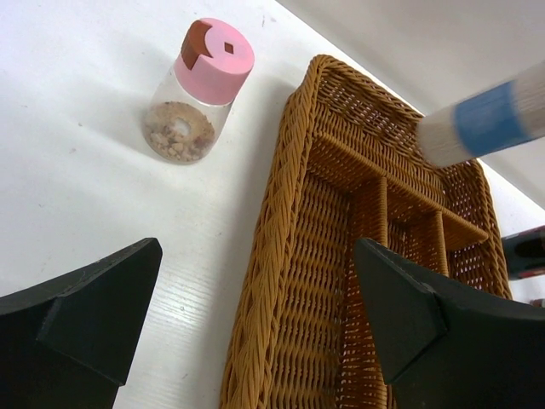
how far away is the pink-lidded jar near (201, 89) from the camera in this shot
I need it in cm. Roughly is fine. ~22 centimetres
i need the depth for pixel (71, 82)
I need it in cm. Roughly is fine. ~27 centimetres
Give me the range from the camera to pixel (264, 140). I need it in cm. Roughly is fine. ~35 centimetres
